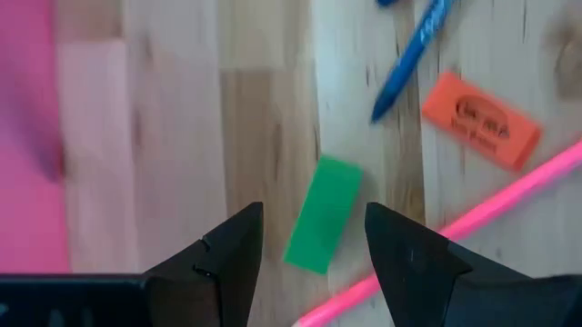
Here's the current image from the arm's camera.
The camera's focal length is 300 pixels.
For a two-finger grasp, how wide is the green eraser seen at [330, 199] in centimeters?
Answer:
1.9 centimeters
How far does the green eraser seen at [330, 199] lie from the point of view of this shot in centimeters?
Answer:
12.6 centimeters
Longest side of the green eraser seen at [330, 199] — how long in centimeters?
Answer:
4.9 centimeters
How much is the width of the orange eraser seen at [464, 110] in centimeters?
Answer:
2.1 centimeters
